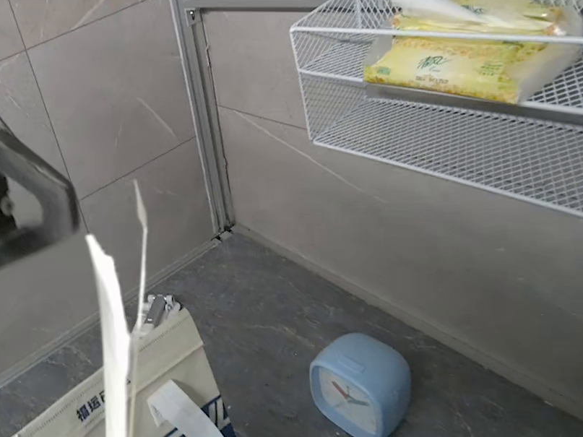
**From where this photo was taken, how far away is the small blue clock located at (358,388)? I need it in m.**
0.577 m

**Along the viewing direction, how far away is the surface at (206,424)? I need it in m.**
0.418 m

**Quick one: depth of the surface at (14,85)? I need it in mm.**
642 mm

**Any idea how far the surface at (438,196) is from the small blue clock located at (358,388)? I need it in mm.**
243 mm

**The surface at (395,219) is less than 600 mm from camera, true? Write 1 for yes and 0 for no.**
0

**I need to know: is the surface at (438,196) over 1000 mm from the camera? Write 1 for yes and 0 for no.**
0

